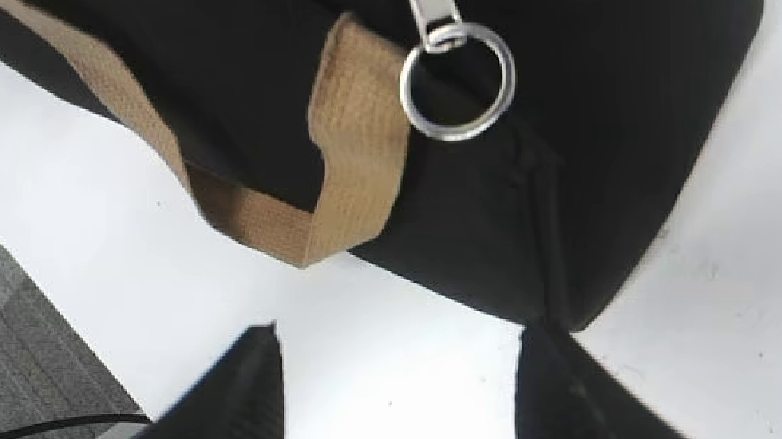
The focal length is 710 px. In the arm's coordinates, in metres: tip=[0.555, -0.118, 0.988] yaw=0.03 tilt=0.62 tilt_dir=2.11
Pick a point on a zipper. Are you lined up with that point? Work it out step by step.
Zipper: at (441, 40)
Going straight down, the gripper lands at: (547, 334)
Gap right in the picture ≈ 0.000 m
Gap up in the picture ≈ 0.071 m
Picture right, in the arm's axes = (cos(yaw), sin(yaw)) = (cos(0.03), sin(0.03)) = (1.000, 0.030)
Picture up, in the arm's axes = (-sin(yaw), cos(yaw)) = (-0.030, 1.000)
Move = gap right * picture right + gap up * picture up = 0.000 * (1.000, 0.030) + 0.071 * (-0.030, 1.000) = (-0.002, 0.071) m
New position = tip + move = (0.555, -0.118) + (-0.002, 0.071) = (0.553, -0.047) m
Distance to move = sqrt((-0.002)^2 + 0.071^2) = 0.071 m
Lined up (within 0.02 m)? 0.071 >= 0.02, so no
